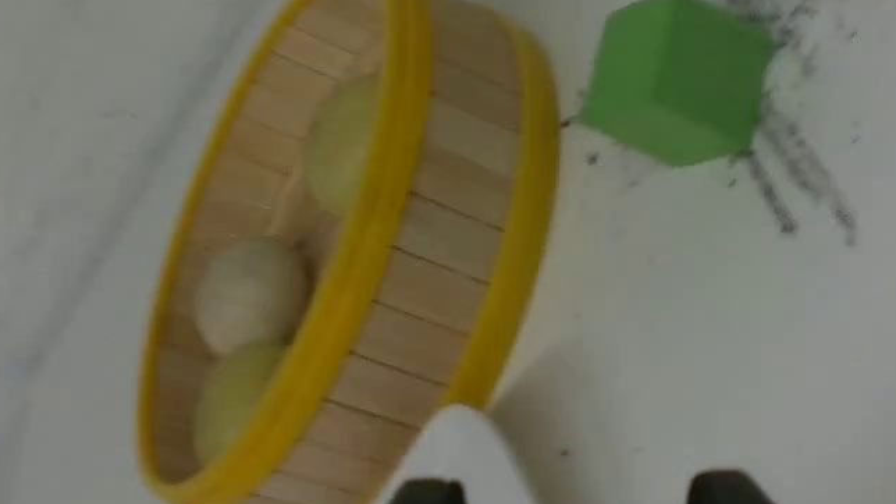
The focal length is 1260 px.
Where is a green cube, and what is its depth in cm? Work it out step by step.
Location: (682, 52)
Edge pixels: (597, 54), (760, 101)
Apparent span = √((760 - 597)² + (101 - 54)²) = 170 px
True span ≈ 4.6 cm
Distance = focal length × true span / apparent span = 1260 × 4.6 / 170 = 34.1 cm
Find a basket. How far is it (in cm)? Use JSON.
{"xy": [422, 265], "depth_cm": 39.1}
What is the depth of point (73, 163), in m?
0.975
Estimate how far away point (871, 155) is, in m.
0.293
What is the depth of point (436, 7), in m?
0.435
